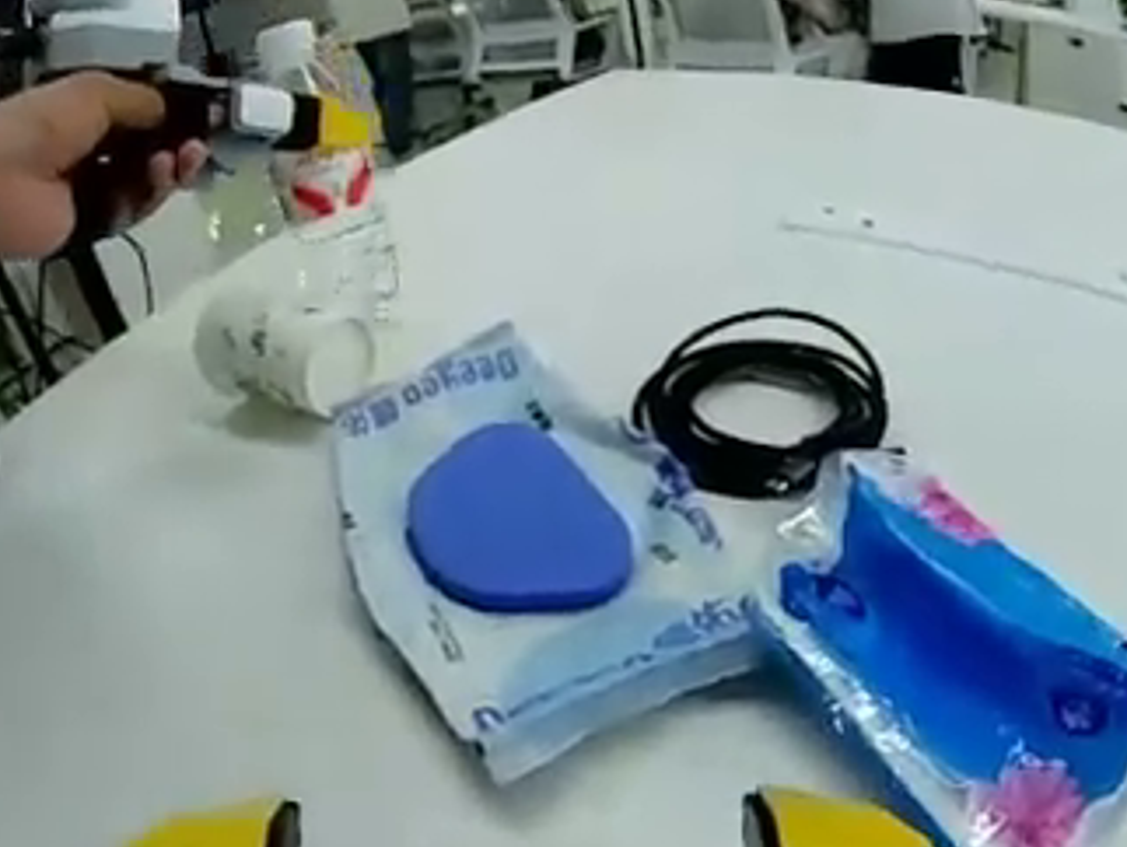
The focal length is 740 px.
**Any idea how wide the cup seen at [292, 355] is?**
5 centimeters.

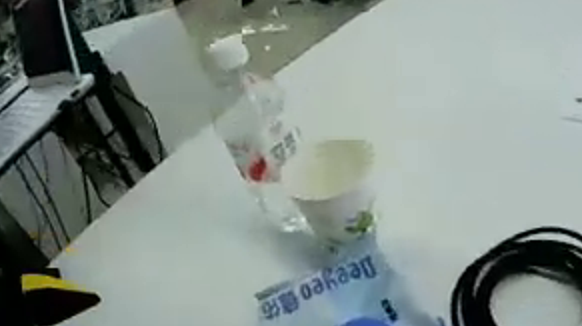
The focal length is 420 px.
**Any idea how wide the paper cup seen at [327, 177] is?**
6 centimeters.

